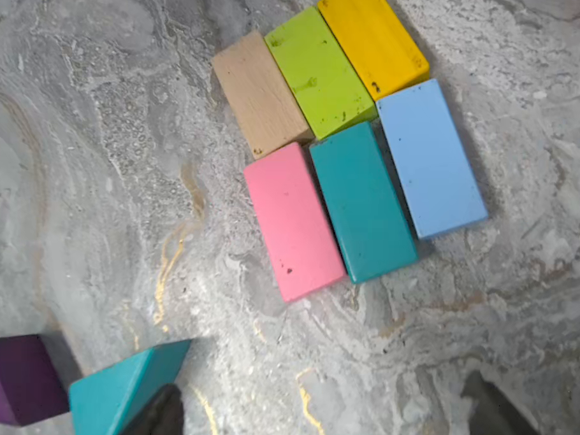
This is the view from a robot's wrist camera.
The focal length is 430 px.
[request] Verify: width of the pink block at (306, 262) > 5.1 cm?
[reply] nope
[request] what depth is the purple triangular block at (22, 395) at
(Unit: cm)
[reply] Looks like 16.9 cm.
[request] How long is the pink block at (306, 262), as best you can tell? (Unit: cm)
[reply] I'd put the pink block at (306, 262) at 5.0 cm.
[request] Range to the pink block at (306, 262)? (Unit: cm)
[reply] Depth: 14.6 cm.
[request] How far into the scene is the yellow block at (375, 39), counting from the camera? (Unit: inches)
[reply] Roughly 6.2 in from the viewpoint.
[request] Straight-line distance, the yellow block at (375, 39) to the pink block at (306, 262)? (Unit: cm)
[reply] Approximately 7.9 cm.
